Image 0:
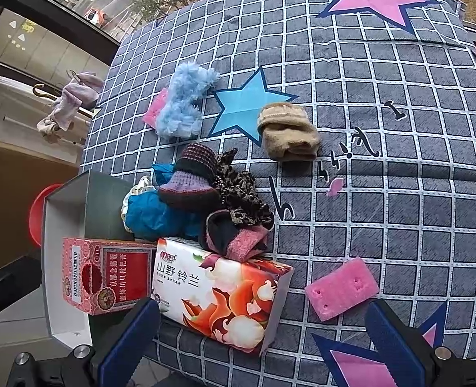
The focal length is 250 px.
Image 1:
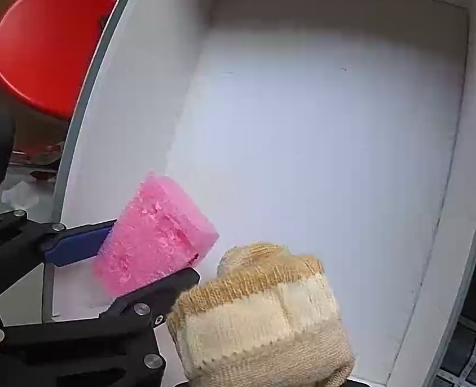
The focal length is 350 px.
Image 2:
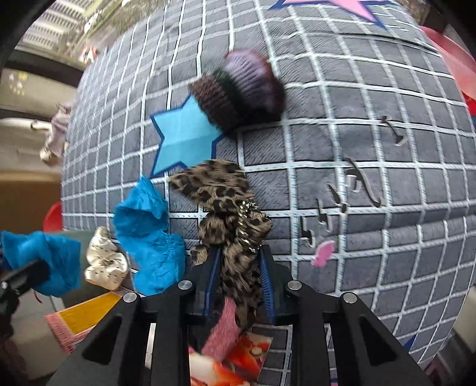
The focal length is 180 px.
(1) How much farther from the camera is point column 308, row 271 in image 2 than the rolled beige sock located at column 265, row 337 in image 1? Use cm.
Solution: 6.4 cm
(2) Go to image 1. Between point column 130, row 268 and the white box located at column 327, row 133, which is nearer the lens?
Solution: Point column 130, row 268
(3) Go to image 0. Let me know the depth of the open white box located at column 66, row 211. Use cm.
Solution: 45.0 cm
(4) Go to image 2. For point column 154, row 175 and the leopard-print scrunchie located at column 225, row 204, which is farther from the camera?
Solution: Point column 154, row 175
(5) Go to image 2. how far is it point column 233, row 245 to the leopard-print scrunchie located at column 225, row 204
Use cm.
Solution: 2.4 cm
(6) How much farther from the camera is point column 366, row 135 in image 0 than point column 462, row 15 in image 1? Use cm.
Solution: 6.8 cm
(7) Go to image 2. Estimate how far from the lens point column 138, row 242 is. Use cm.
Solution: 16.2 cm
